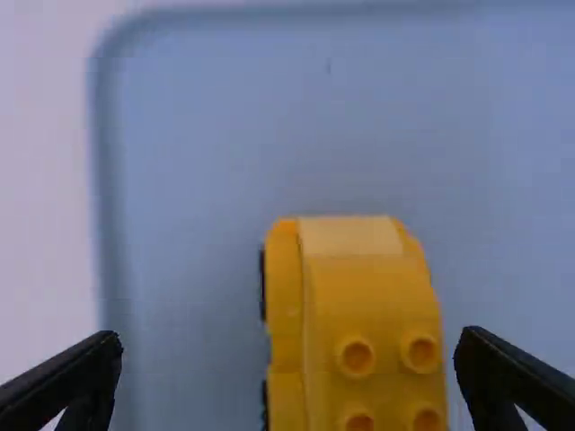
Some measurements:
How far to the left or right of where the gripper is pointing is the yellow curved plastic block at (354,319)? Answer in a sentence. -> The arm's lateral step to align the jaws with the yellow curved plastic block at (354,319) is 1.4 cm to the right.
